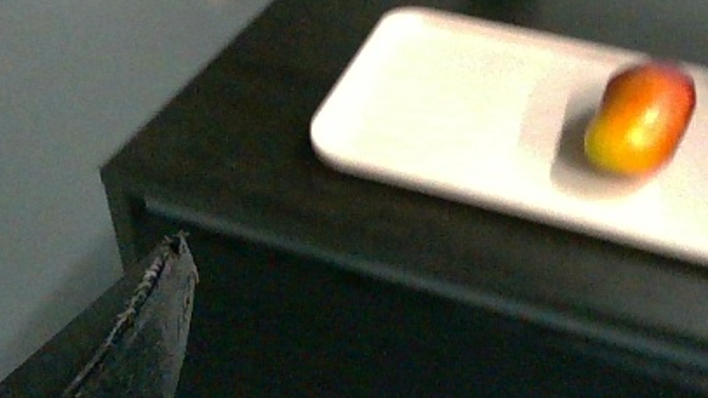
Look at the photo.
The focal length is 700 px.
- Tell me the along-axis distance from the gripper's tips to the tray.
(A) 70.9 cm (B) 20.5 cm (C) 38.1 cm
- C
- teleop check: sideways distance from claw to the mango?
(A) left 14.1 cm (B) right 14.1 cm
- B
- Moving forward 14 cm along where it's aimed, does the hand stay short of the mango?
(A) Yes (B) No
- A
